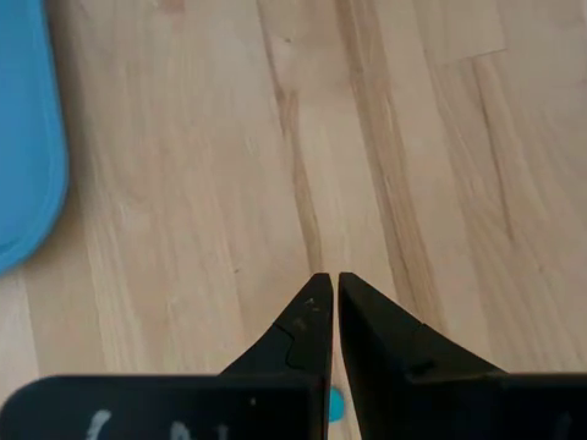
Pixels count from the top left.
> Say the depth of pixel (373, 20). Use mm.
238mm.
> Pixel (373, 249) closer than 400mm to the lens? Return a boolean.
True
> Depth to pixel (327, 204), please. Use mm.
235mm.
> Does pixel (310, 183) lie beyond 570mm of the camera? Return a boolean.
False
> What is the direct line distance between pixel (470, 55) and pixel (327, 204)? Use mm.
121mm.
